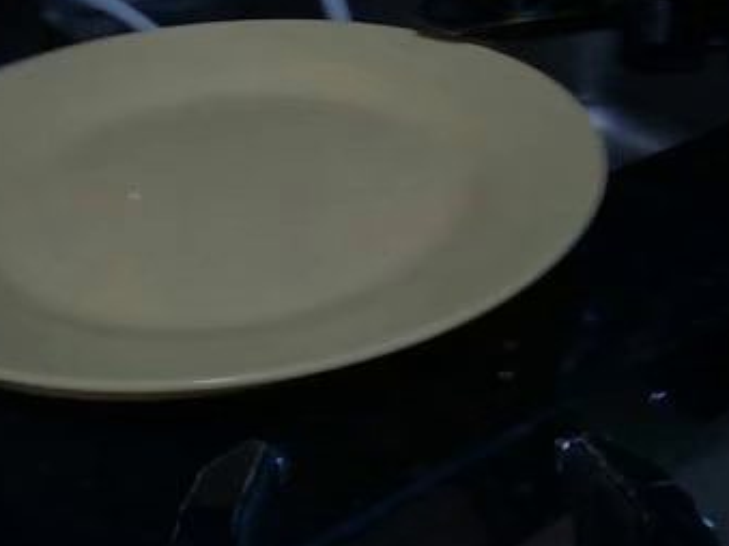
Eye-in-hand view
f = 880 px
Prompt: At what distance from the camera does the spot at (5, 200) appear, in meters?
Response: 0.278 m

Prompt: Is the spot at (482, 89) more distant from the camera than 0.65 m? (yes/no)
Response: no

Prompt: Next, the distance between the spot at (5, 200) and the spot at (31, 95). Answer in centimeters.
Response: 6.1 cm

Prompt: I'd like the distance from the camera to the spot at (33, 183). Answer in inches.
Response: 11.3 in

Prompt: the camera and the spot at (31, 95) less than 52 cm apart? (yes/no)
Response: yes

